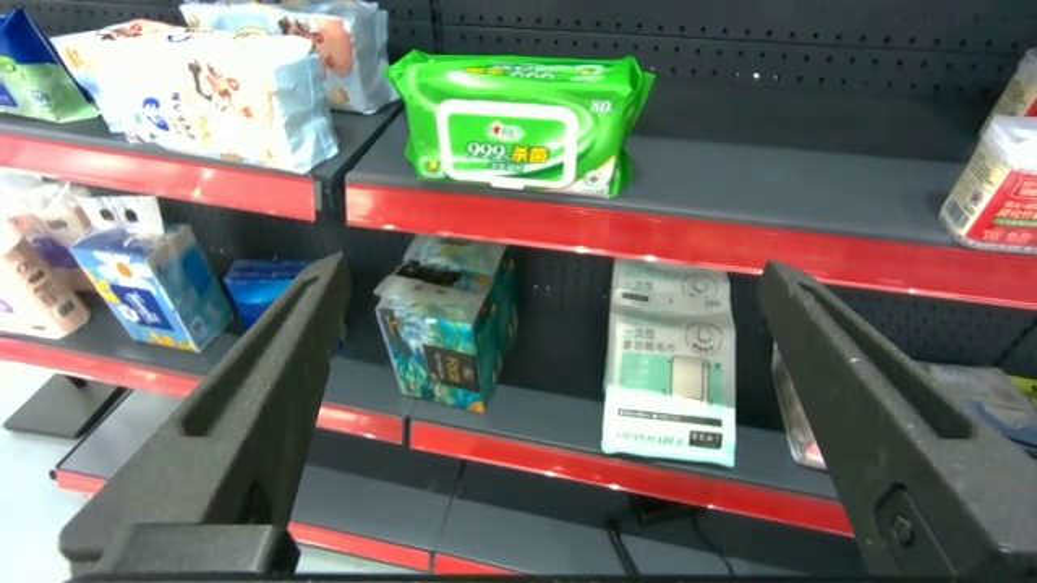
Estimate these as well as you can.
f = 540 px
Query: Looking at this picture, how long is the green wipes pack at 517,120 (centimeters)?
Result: 18.1 centimeters
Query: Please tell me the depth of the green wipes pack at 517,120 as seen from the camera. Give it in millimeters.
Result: 416 millimeters
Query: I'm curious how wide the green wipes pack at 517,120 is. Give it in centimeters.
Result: 10.5 centimeters
